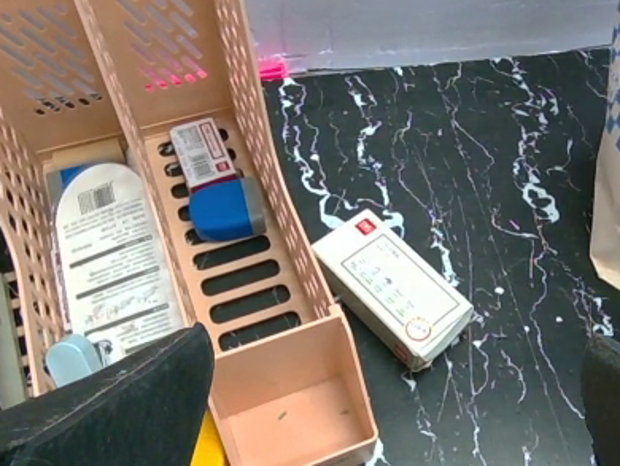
<question>Given a maximum jaw aperture of 100 millimetres, is the small white box seen at column 391, row 287 too wide to be grasped between the jaws?</question>
<answer>Nope</answer>
<question>Which horizontal direction in the frame leads the small white box seen at column 391, row 287 to the salmon lattice file organiser seen at column 293, row 417?</question>
<answer>Left</answer>
<question>Vertically in the image, from the salmon lattice file organiser seen at column 293, row 417 to the small white box seen at column 391, row 287: up or down?</question>
<answer>Up</answer>
